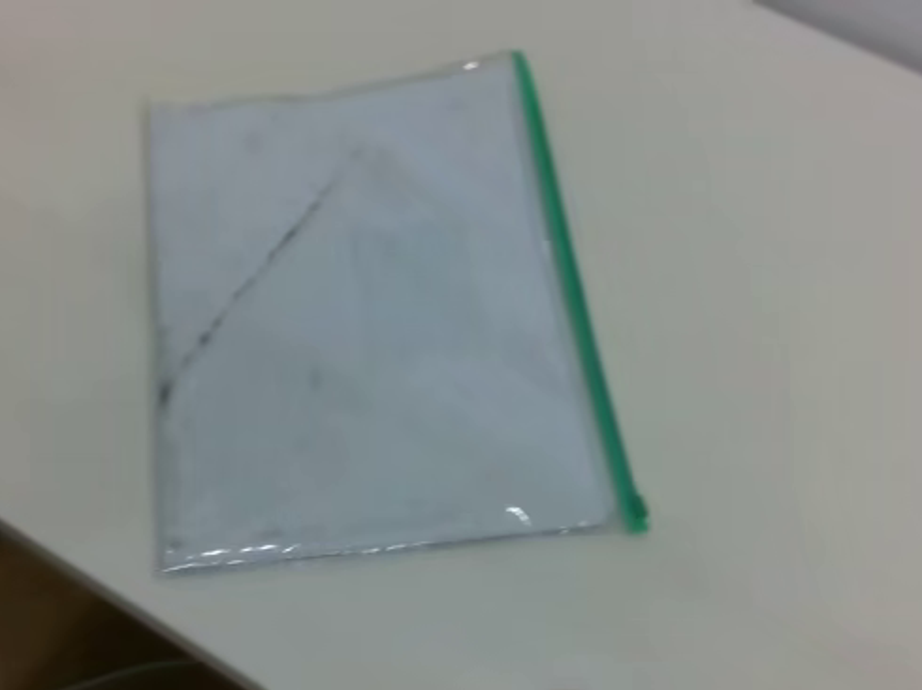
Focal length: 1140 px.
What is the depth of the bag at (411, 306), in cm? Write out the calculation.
Real span ≈ 22.6 cm
Opposite edges: (154, 329), (581, 292)
Span in the image = sqrt((581 - 154)^2 + (329 - 292)^2) = 429 px
Distance from the camera = focal length * real span / span in the image = 1140 * 22.6 / 429 = 60.1 cm
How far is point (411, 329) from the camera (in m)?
0.597
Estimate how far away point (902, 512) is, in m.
0.556
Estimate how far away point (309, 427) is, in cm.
56.5
